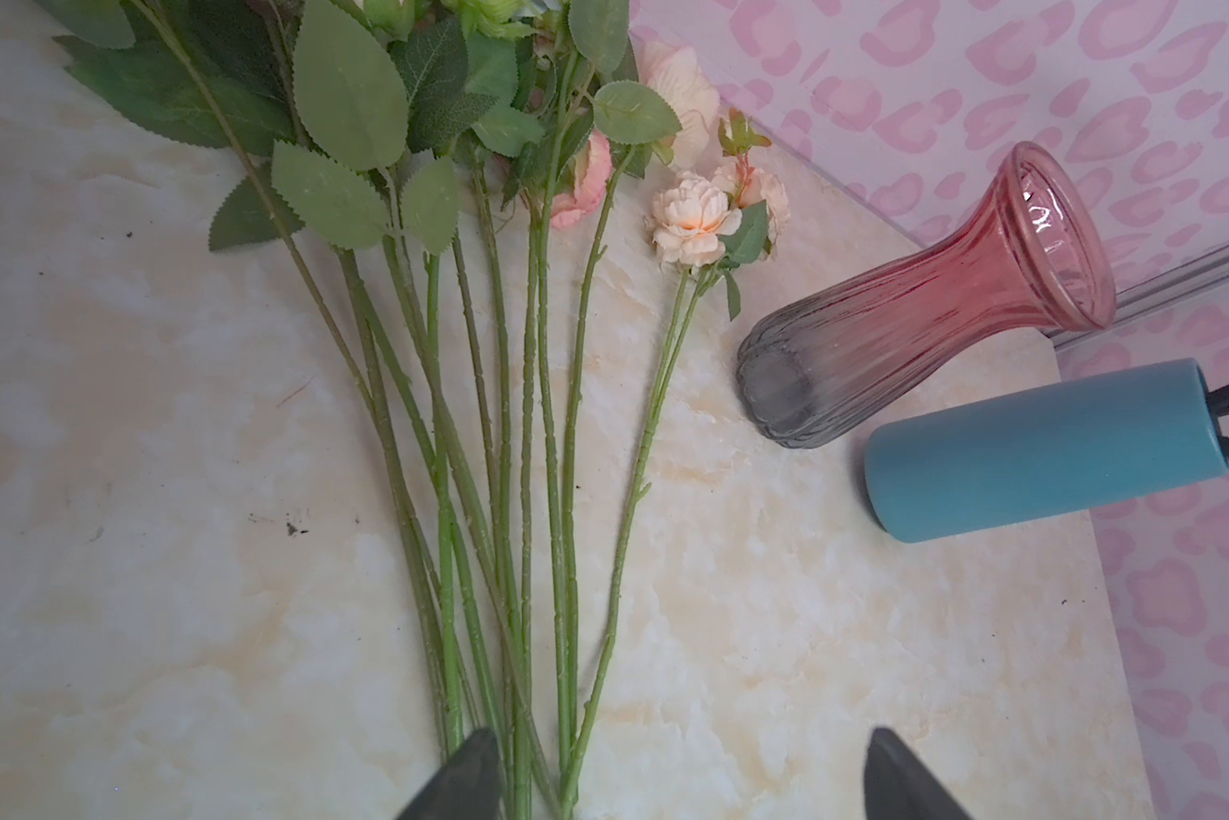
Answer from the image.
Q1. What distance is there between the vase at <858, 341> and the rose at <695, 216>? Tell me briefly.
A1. Taking depth into account, the vase at <858, 341> and the rose at <695, 216> are 14.1 cm apart.

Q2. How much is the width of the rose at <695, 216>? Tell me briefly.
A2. Edge to edge, the rose at <695, 216> spans 5.3 cm.

